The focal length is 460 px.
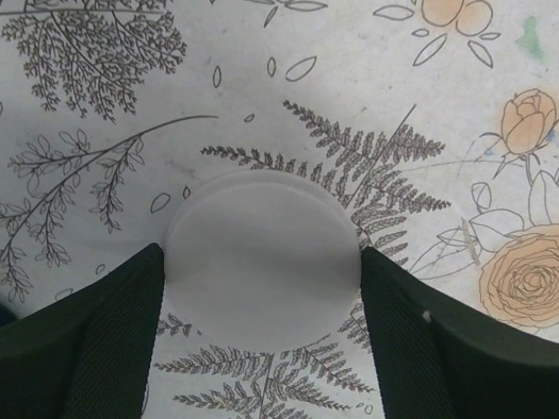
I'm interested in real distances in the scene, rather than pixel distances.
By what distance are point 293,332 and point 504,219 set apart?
7.7 centimetres

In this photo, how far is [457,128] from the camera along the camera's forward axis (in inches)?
5.29

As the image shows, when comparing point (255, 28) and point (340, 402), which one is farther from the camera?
point (340, 402)

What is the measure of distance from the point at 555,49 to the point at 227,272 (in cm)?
11.2

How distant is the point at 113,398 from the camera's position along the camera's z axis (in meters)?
0.099

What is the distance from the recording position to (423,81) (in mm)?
128

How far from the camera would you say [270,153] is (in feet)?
0.451

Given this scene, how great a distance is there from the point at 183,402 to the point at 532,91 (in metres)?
0.164

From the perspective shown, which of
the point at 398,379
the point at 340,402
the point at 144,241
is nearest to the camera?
the point at 398,379

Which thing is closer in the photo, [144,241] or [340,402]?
[144,241]

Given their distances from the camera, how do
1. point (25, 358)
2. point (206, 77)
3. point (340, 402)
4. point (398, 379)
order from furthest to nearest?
point (340, 402)
point (206, 77)
point (398, 379)
point (25, 358)

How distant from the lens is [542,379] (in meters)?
0.051

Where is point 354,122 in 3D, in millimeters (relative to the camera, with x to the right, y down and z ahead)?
(22, -25, 133)

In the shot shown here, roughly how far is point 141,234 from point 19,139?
0.151 ft

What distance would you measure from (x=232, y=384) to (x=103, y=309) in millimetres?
98

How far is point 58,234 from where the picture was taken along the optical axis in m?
0.148

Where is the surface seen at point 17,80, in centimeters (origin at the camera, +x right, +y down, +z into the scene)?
(-7.5, -3.7, 12.7)

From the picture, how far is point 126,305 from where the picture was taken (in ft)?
0.349

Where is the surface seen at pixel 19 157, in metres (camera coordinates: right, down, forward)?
(-0.079, -0.016, 0.137)

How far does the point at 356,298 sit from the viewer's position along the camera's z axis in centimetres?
14.8

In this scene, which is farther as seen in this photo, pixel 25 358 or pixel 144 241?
pixel 144 241

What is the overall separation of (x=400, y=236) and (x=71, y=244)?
0.355 ft

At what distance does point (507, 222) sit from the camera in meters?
0.148
